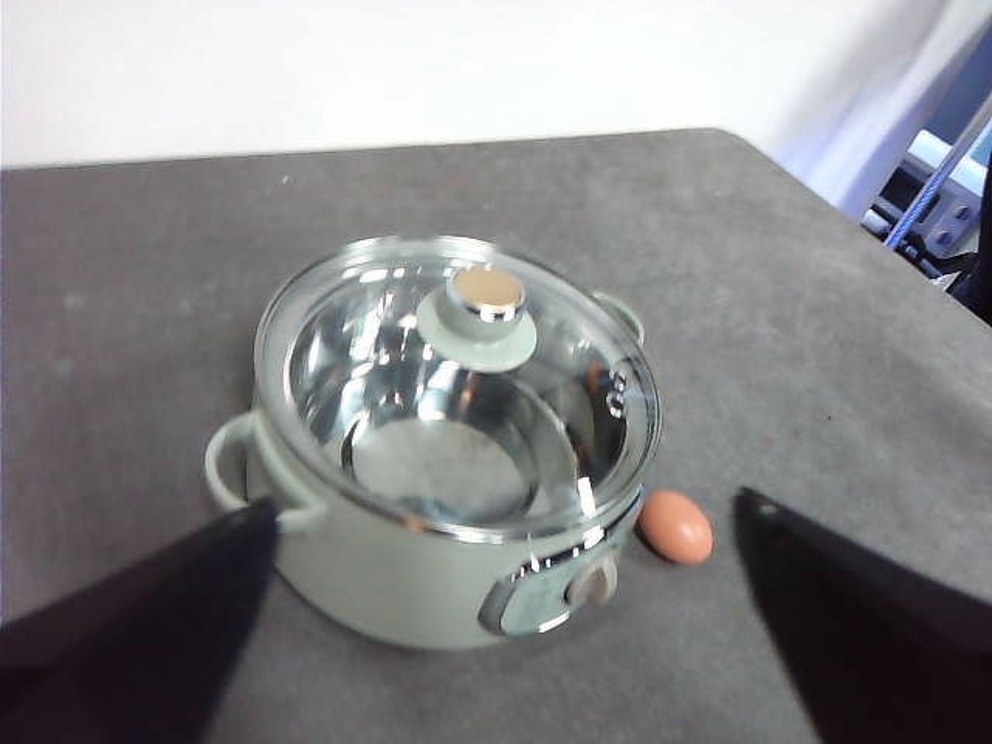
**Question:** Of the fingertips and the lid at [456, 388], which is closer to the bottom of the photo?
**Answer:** The fingertips

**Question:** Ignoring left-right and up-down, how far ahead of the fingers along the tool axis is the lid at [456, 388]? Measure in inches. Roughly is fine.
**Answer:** Approx. 14 in

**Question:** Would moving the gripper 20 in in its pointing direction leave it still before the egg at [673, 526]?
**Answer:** No

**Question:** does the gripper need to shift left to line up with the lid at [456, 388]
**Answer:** Yes

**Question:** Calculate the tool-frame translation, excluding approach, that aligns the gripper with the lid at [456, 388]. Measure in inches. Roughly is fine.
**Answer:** Left: 1 in, then down: 5 in

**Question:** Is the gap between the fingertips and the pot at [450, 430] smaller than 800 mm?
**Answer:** Yes

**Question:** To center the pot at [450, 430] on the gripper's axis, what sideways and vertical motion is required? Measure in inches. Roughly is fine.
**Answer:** Left: 2 in, then down: 6 in

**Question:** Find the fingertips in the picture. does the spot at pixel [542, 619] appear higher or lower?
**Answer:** Lower

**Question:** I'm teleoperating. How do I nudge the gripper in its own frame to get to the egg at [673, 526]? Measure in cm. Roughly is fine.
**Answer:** Right: 12 cm, then down: 21 cm, then forward: 32 cm

